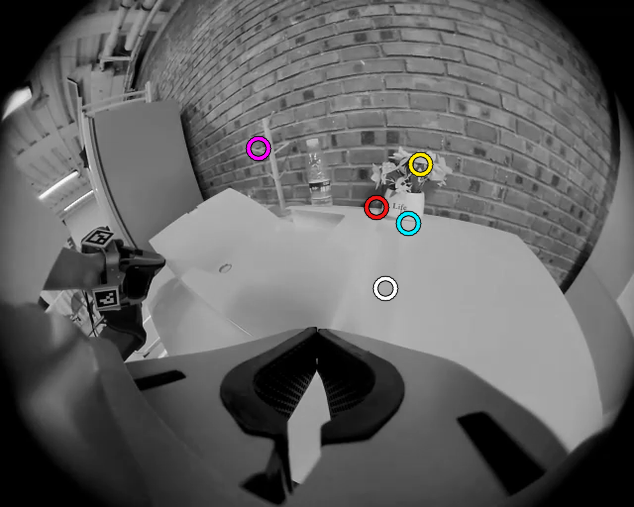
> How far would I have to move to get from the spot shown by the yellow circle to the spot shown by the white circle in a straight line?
The distance of the spot shown by the yellow circle from the spot shown by the white circle is about 31.3 cm.
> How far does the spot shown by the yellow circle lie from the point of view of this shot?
The camera's distance to the spot shown by the yellow circle comes out to 28.3 cm.
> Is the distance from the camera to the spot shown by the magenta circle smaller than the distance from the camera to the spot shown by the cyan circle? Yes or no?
no
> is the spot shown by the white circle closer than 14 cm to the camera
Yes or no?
no
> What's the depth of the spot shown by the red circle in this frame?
Looking through the camera, the spot shown by the red circle is about 50.5 cm away.
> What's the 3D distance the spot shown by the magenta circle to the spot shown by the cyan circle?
The spot shown by the magenta circle and the spot shown by the cyan circle are 65.0 cm apart.
